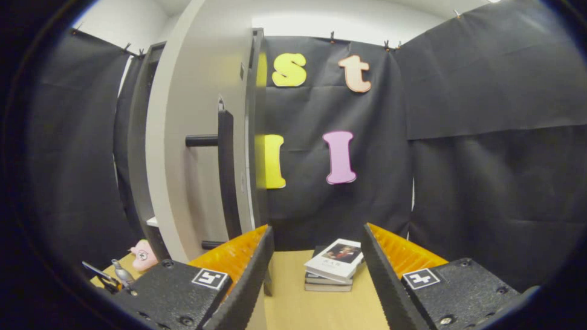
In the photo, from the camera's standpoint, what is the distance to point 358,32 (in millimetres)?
910

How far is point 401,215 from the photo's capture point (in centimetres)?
94.8

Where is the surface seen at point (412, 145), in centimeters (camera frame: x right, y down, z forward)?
(62.7, -11.1, 88.3)

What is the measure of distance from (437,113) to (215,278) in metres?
0.98

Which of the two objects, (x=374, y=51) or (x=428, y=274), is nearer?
(x=428, y=274)

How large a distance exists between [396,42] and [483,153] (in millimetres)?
971

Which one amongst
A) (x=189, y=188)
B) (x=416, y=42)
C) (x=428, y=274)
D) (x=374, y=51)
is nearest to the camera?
(x=428, y=274)

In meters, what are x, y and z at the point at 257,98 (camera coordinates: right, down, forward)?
(-0.093, -0.187, 0.457)

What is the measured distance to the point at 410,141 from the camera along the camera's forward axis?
0.90 meters

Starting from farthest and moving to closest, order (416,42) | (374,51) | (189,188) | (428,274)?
1. (374,51)
2. (416,42)
3. (189,188)
4. (428,274)

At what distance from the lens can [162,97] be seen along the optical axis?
0.299 ft

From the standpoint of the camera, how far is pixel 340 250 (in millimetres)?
621

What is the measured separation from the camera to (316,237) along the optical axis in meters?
0.99

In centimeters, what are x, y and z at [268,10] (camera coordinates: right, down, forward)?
(-22.4, -119.6, 92.9)

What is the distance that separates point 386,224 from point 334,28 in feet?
4.58

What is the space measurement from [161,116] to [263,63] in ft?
1.75

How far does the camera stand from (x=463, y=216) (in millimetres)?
569

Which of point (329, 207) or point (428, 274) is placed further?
point (329, 207)

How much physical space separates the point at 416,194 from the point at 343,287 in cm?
69.1

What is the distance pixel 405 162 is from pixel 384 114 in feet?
1.05

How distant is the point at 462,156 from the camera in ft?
1.90

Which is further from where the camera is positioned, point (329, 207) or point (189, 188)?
point (329, 207)

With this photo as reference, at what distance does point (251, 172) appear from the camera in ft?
1.46
